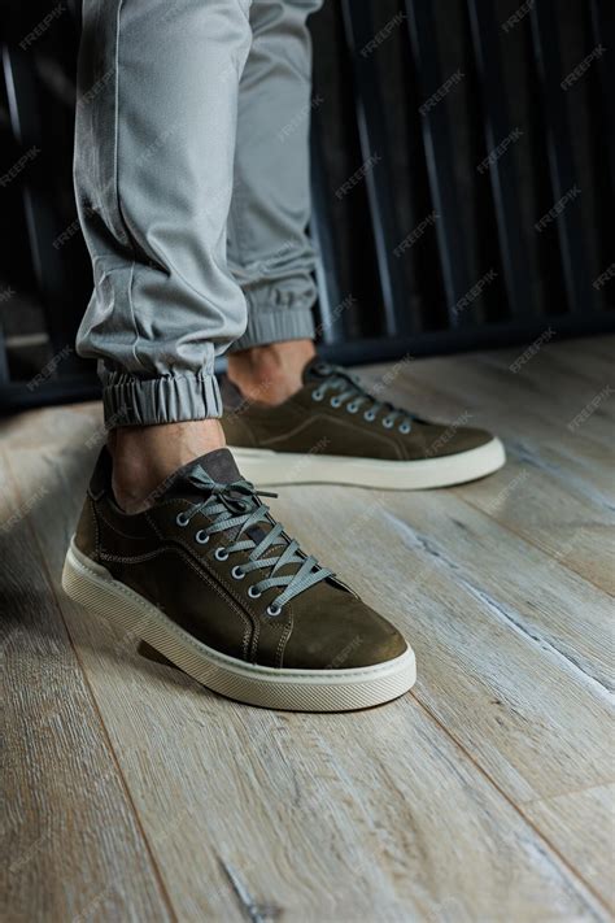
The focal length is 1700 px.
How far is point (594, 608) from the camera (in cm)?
140.1
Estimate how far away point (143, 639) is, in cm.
135.1
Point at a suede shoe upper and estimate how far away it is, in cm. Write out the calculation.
Position in the image: (231, 571)
Opposite edges: (88, 491), (387, 660)
Size in the image = √((387 − 88)² + (660 − 491)²) = 343 px
True size ≈ 26.3 cm
Distance from the camera = focal length × true size / size in the image = 1700 × 26.3 / 343 = 130.3 cm
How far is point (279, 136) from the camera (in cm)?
174.6
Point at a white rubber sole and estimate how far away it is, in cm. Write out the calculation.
Position in the image: (231, 667)
Opposite edges: (65, 592), (387, 701)
Size in the image = √((387 − 65)² + (701 − 592)²) = 340 px
True size ≈ 25.5 cm
Distance from the camera = focal length × true size / size in the image = 1700 × 25.5 / 340 = 127.5 cm
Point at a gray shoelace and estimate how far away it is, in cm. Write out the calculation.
Position in the image: (261, 551)
Opposite edges: (190, 471), (304, 590)
Size in the image = √((304 − 190)² + (590 − 471)²) = 165 px
True size ≈ 12.7 cm
Distance from the camera = focal length × true size / size in the image = 1700 × 12.7 / 165 = 130.8 cm
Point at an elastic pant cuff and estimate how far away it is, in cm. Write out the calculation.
Position in the image: (158, 399)
Opposite edges: (103, 400), (219, 397)
Size in the image = √((219 − 103)² + (400 − 397)²) = 116 px
True size ≈ 9.1 cm
Distance from the camera = focal length × true size / size in the image = 1700 × 9.1 / 116 = 133.4 cm
